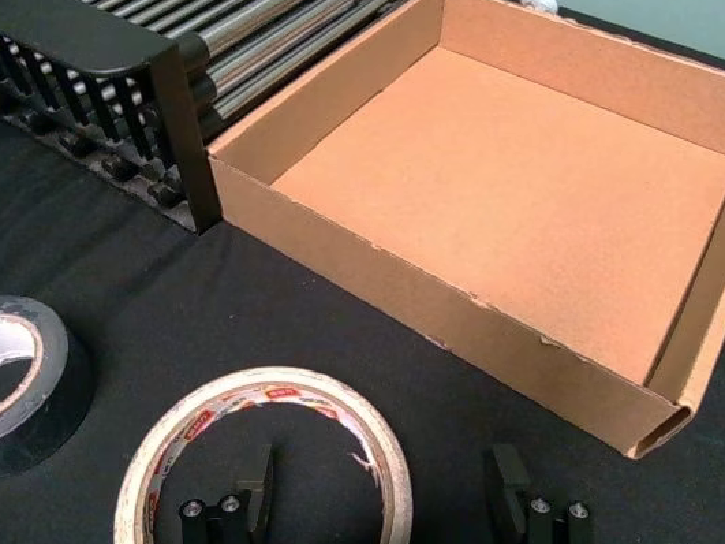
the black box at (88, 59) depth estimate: 177 mm.
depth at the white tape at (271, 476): 169 mm.
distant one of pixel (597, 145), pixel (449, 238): Pixel (597, 145).
